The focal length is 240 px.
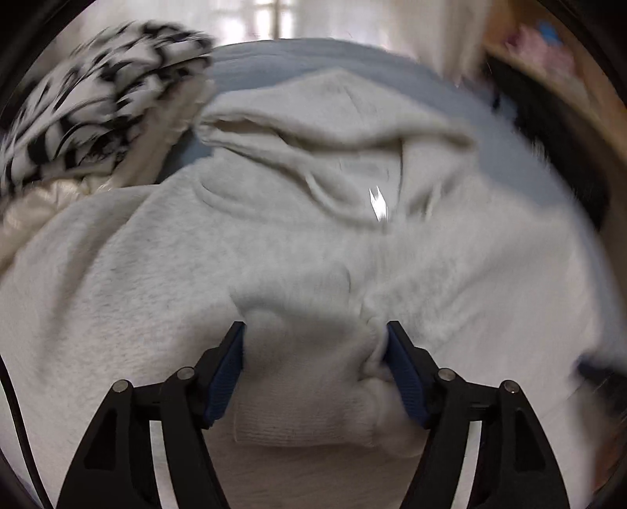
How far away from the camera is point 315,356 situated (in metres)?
0.113

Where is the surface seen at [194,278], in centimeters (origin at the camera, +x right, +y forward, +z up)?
(-6.5, 12.2, -0.7)

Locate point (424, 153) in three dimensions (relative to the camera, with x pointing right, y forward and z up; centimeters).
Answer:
(10.2, 18.3, 10.1)

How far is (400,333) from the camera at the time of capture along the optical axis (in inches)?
3.99

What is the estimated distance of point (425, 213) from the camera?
158mm

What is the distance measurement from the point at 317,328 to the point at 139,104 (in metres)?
0.185

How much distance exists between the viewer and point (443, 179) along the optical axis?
16.5 centimetres

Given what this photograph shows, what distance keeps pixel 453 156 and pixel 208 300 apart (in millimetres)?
236

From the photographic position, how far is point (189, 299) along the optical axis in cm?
11.6

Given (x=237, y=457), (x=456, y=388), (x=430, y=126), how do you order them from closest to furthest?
1. (x=456, y=388)
2. (x=237, y=457)
3. (x=430, y=126)

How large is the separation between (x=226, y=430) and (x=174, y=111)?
252mm

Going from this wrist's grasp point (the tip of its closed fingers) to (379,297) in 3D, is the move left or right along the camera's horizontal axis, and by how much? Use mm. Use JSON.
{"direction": "right", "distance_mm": 39}

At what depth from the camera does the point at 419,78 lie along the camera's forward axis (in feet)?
1.361

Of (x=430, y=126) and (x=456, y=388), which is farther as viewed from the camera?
(x=430, y=126)

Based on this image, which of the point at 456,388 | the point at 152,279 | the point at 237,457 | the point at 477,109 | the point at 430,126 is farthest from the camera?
the point at 477,109

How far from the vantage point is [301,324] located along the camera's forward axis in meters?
0.118

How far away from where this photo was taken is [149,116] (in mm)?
132

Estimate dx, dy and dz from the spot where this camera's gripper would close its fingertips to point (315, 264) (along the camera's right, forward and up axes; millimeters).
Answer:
(2, 6, 35)

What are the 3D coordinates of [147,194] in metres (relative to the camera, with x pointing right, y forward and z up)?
(-0.114, 0.133, 0.049)

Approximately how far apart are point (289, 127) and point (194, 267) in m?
0.128

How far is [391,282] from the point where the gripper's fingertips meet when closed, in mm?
54

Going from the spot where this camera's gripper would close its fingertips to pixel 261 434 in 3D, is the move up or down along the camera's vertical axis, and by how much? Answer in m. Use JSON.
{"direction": "down", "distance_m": 0.045}

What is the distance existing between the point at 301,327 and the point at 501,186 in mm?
281

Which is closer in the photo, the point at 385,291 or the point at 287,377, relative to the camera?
the point at 287,377

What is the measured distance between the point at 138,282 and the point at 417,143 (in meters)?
0.252

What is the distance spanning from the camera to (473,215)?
16.2 cm

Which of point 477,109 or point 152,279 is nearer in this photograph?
point 152,279
